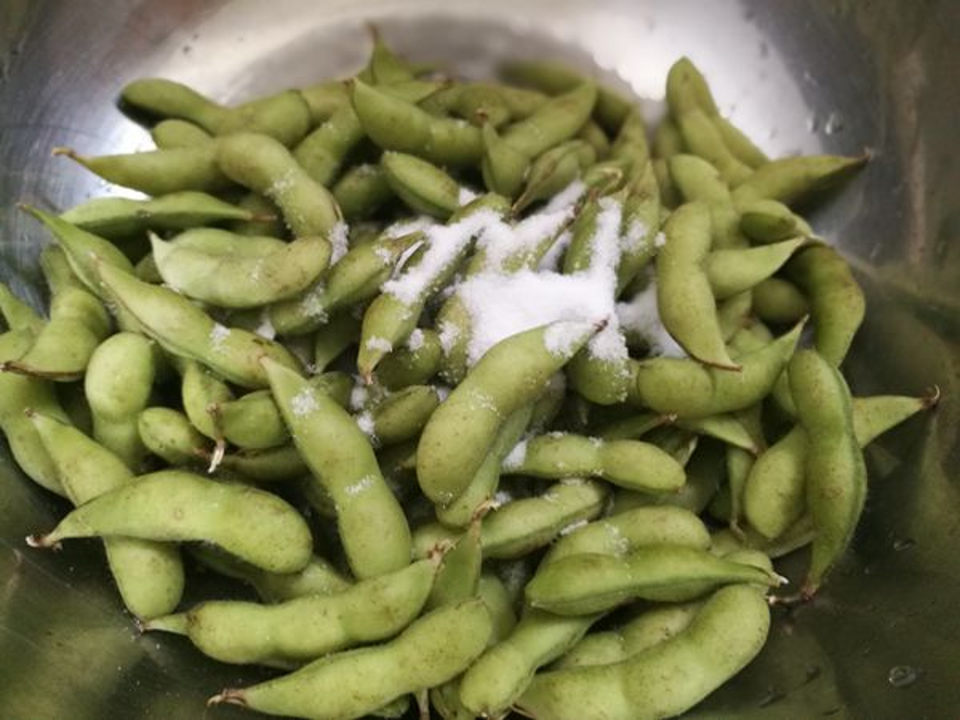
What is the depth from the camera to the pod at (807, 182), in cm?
22.5
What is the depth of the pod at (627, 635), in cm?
18.7
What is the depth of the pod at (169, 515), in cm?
16.6
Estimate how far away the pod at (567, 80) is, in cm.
25.2
